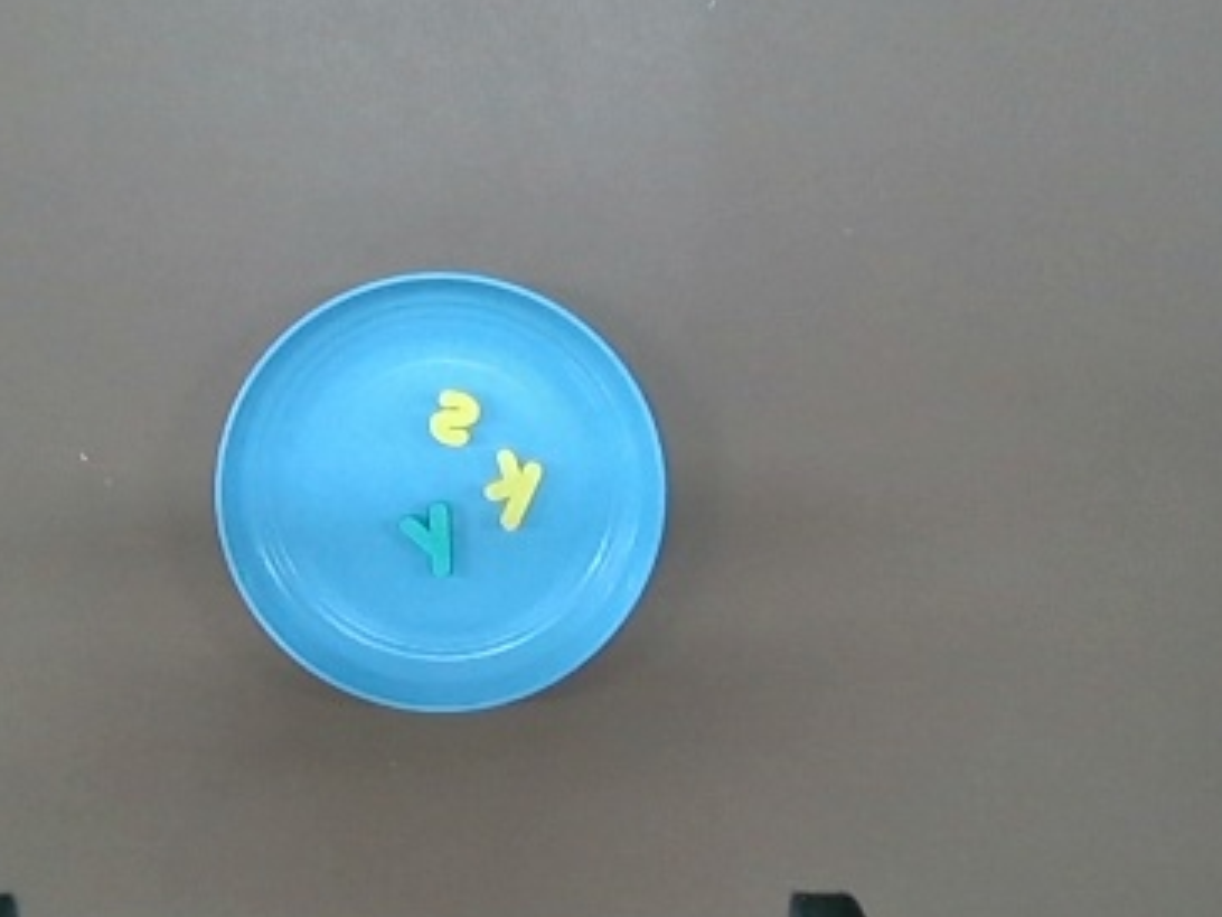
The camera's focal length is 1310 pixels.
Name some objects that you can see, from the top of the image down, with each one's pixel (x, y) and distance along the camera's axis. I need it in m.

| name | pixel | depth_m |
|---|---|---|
| yellow letter | [451, 424] | 0.585 |
| yellow letter | [518, 485] | 0.590 |
| blue plate | [438, 492] | 0.592 |

